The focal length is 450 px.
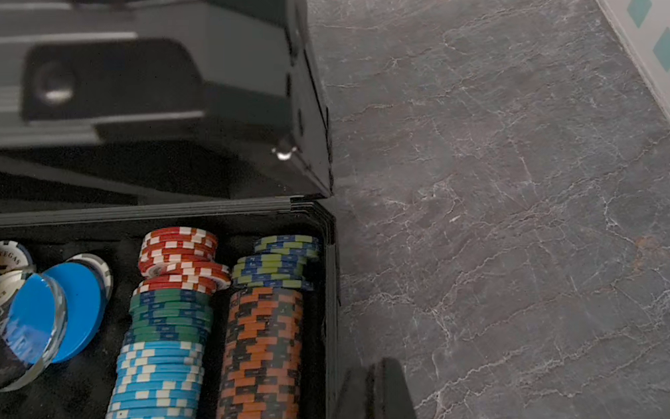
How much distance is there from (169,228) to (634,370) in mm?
284

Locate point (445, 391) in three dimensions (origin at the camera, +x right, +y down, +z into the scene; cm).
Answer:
(6.6, 9.7, 27.0)

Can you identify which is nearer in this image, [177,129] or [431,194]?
[177,129]

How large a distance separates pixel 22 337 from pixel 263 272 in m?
0.131

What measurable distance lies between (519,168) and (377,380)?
0.936 ft

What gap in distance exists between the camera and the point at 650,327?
278 millimetres

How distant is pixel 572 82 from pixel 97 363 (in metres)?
0.398

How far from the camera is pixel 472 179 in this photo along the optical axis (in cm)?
33.2

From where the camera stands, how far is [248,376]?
0.231m

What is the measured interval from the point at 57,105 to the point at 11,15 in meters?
0.015

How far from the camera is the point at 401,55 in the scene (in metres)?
0.397

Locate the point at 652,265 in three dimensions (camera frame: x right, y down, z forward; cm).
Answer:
(21.7, 3.5, 29.5)

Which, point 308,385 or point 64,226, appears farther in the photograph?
point 64,226

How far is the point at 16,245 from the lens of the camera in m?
0.284

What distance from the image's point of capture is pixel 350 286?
0.992 feet

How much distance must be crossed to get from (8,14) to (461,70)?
36.5 cm

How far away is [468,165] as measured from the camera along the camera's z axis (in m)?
0.338

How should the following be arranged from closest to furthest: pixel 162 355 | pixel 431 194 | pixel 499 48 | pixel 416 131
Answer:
pixel 162 355
pixel 431 194
pixel 416 131
pixel 499 48

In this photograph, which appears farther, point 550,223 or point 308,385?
point 550,223

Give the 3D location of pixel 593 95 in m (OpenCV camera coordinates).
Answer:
(0.225, -0.092, 0.363)

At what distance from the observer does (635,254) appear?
0.980ft

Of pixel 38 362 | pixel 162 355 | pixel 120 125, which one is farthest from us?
pixel 38 362

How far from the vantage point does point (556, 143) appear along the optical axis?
0.343m
